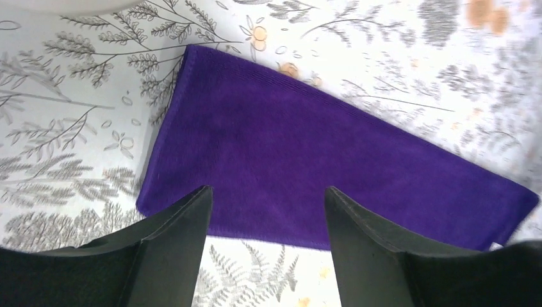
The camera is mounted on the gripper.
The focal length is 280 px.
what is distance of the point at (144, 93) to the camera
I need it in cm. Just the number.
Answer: 19.0
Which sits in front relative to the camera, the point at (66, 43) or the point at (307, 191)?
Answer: point at (66, 43)
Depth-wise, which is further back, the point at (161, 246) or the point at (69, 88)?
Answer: point at (69, 88)
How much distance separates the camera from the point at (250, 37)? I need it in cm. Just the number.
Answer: 20.8
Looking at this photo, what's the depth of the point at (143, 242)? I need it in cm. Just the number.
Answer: 7.5
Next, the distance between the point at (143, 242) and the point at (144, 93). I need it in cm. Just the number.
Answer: 14.2
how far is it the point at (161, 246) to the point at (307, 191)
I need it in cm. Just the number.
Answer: 19.1
